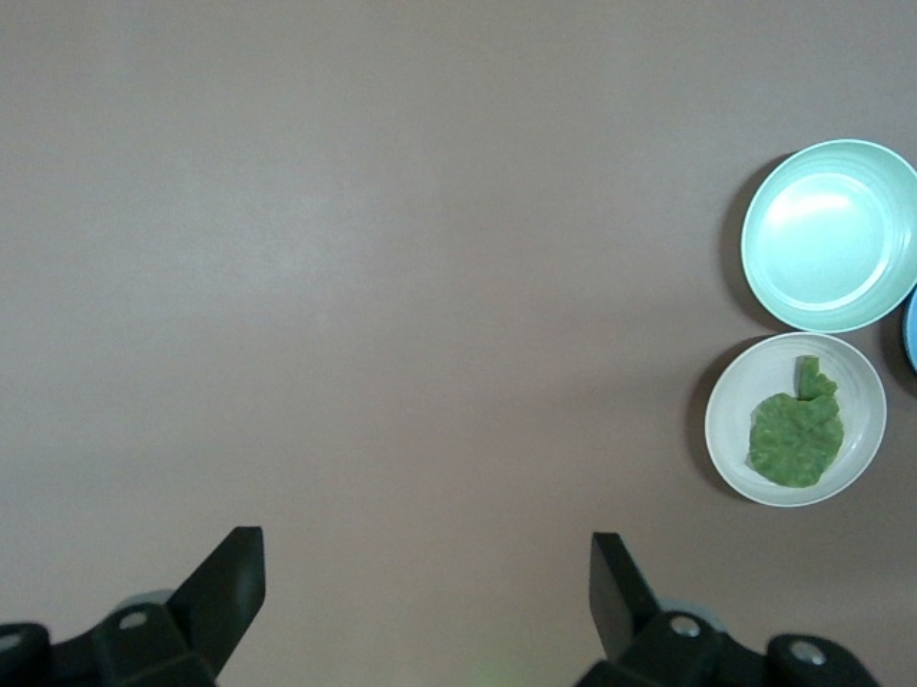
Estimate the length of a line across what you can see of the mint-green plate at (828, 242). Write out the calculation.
Real size: about 19.7 cm
Edges: (828, 142), (828, 332)
Apparent size = 332 - 142 = 190 px
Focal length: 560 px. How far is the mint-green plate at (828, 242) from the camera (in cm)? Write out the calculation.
Depth = focal length * real size / apparent size = 560 * 19.7 / 190 = 58.1 cm
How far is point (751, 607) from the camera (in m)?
0.665
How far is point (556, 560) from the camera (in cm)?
65.5
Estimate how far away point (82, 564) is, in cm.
65.6
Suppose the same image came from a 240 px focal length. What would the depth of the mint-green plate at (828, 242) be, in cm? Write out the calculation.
Depth = focal length * real size / apparent size = 240 * 19.7 / 190 = 24.9 cm
